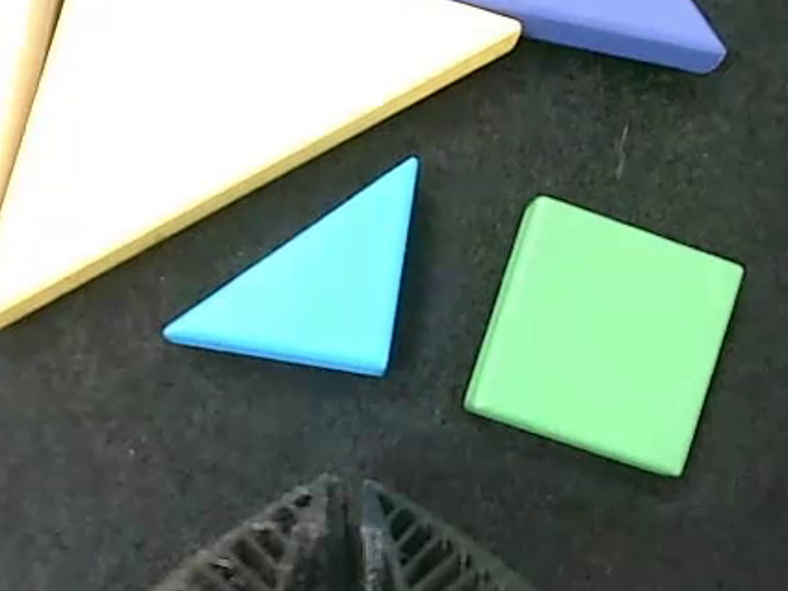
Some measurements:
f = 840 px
Plotting raw top-origin pixel (x, y) centers on a standard y-up chart, which point sits nearer the chart's top, the blue triangle at (320, 294) or the yellow triangle at (218, 86)?
the blue triangle
Which arrow key, right or left, moves a cursor on this image from the green square at (603, 331) toward the yellow triangle at (218, 86)?
left
If I drag the blue triangle at (320, 294) straight toward the green square at (603, 331), which way does it move in the image, right or left?
right
Told to pick the object farther right in the photo, which should the robot choose: the purple triangle at (580, 0) or the yellow triangle at (218, 86)?
the purple triangle
Sliding a ruler held flat across the picture from its top edge downward, which of the green square at (603, 331) or the purple triangle at (580, 0) does the ruler reach first?
the purple triangle
On a slide of this picture viewed from its printed side, which way from the purple triangle at (580, 0) is the blue triangle at (320, 294), left or right?
left
